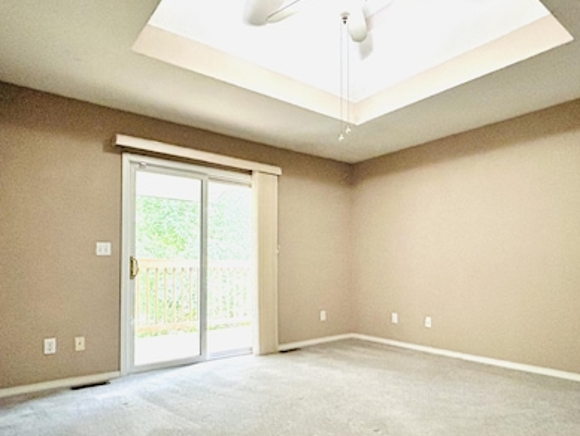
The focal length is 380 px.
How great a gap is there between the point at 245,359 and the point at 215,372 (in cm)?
55

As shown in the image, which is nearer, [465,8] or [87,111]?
[465,8]

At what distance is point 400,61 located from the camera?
3.44m

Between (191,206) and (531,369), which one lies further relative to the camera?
(191,206)

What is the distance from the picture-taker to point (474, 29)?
9.47 feet

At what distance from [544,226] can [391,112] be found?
1.76 m

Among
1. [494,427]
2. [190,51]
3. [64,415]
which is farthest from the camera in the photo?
[190,51]

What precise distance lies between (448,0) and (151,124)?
9.10 feet

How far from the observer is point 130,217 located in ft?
12.0

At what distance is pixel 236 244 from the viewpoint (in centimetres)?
439

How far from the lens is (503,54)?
2732 mm

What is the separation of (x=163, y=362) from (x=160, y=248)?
1102 mm

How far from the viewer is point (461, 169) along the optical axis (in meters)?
4.02

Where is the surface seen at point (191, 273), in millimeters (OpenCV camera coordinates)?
(-1000, 613, 4033)

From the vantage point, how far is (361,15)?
2.63m

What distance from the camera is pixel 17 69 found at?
3.07 metres

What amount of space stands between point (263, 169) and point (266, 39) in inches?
56.8

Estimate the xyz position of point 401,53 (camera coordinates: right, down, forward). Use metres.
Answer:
(0.99, -1.40, 3.37)

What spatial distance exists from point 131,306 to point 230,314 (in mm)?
1199

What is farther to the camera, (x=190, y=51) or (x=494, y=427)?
(x=190, y=51)

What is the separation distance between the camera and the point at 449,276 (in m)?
4.00

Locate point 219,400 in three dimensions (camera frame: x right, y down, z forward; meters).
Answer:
(-0.50, 1.36, 2.72)

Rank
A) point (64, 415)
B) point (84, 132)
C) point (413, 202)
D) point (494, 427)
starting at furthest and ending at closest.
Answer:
point (413, 202)
point (84, 132)
point (64, 415)
point (494, 427)
